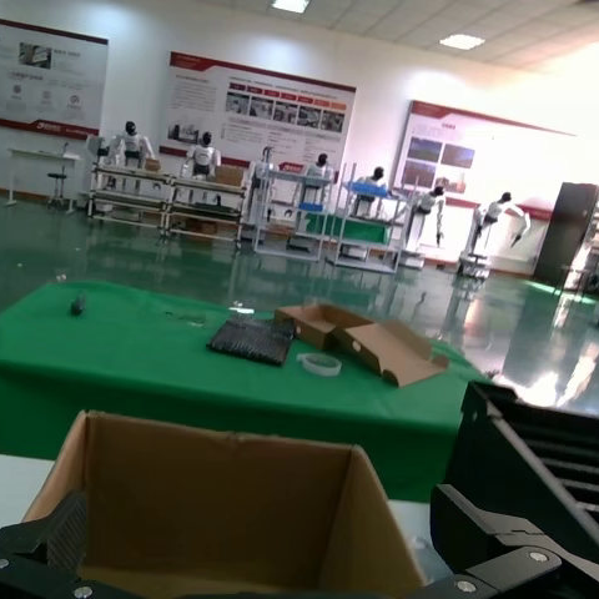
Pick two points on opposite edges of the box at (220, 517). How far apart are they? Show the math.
Actual size ≈ 23.7 cm
Edges: (39, 494), (403, 542)
Size in pixels = √((403 − 39)² + (542 − 494)²) = 367 px
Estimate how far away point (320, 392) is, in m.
0.971
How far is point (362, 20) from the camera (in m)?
6.870
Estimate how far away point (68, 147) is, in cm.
725.8
